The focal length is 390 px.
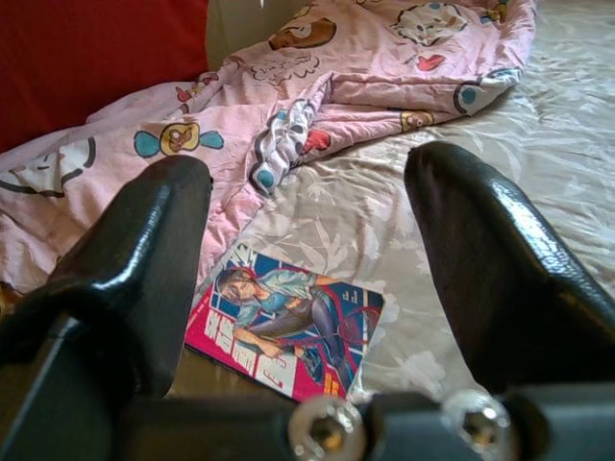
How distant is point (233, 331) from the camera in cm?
46.9

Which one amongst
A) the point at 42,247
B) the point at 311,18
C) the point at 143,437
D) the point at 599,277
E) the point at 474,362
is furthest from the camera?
the point at 311,18

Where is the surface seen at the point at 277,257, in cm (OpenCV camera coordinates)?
(-3.5, 4.5, 55.0)

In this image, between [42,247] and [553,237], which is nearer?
[553,237]

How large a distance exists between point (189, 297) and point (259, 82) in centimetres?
87.4

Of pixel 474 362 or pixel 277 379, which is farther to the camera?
pixel 277 379

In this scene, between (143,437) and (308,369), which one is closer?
(143,437)

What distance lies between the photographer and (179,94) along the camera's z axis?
33.57 inches

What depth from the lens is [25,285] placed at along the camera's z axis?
535mm

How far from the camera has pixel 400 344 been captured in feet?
1.473

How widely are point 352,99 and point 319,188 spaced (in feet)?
0.776

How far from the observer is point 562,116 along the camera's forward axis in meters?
0.735

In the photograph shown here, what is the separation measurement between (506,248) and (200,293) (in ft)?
1.588

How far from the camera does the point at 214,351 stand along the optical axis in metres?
0.453

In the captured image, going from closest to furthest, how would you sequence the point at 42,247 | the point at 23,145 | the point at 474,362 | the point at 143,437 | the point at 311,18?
the point at 143,437 < the point at 474,362 < the point at 42,247 < the point at 23,145 < the point at 311,18

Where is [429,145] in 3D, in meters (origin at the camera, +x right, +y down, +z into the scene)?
(0.030, -0.019, 0.090)

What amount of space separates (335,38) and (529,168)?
2.012 ft

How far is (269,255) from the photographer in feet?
1.807

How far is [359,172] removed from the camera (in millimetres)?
664

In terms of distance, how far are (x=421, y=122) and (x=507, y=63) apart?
0.857 feet

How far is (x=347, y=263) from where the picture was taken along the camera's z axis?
53.3 centimetres

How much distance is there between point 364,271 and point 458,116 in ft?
1.390

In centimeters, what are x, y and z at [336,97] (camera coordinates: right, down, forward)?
(7.2, -26.1, 77.7)
